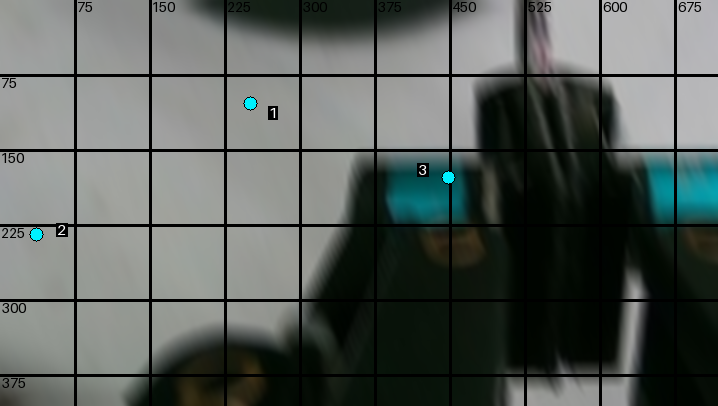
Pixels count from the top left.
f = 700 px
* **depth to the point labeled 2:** 17.5cm
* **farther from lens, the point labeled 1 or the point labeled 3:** the point labeled 1
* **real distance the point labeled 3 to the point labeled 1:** 10.3cm
